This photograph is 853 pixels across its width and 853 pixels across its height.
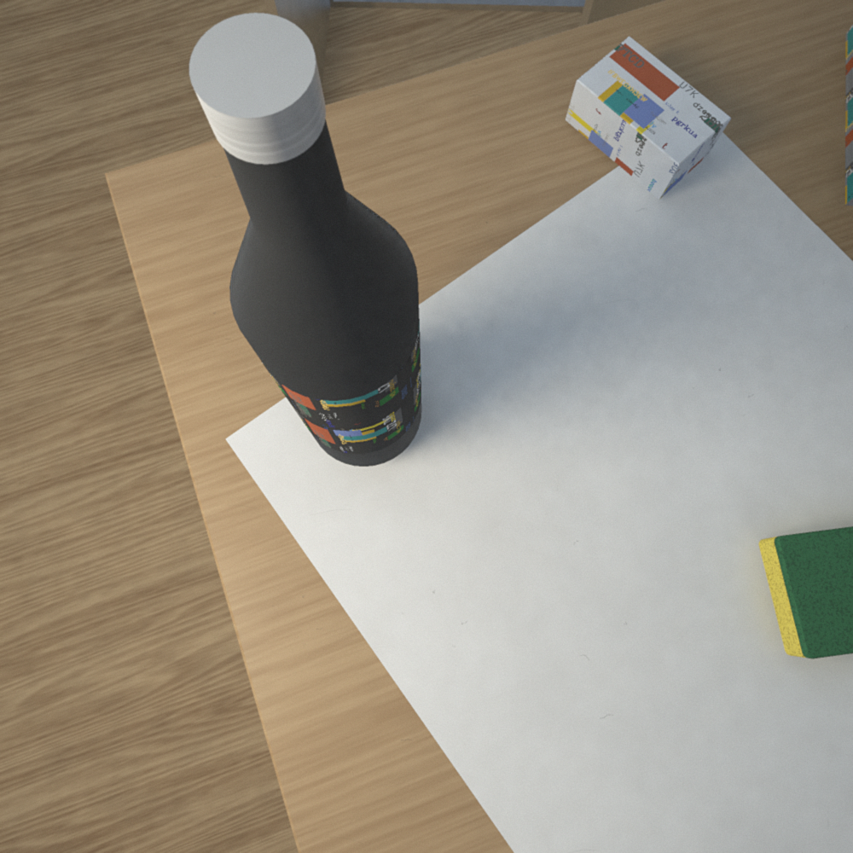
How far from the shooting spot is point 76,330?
116.0 cm

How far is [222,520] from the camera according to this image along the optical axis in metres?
0.434

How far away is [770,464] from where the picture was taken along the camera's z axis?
0.442m

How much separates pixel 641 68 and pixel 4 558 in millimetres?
1107

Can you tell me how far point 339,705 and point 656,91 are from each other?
0.457 meters

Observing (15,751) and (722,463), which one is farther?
(15,751)

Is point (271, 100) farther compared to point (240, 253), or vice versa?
point (240, 253)

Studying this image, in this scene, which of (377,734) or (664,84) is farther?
(664,84)

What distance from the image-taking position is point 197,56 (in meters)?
0.161

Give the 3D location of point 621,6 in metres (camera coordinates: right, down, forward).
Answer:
(0.316, -0.682, 1.093)

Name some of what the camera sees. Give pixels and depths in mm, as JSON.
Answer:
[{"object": "box", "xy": [645, 117], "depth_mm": 461}]

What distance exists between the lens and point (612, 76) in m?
0.469

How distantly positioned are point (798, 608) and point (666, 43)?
429 mm

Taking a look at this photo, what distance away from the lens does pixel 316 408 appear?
0.312 metres

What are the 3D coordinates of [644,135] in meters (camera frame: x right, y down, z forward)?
(0.148, -0.198, 0.458)

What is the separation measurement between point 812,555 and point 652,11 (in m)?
0.431

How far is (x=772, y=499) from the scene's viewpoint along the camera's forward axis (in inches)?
17.18

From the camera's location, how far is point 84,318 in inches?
45.89
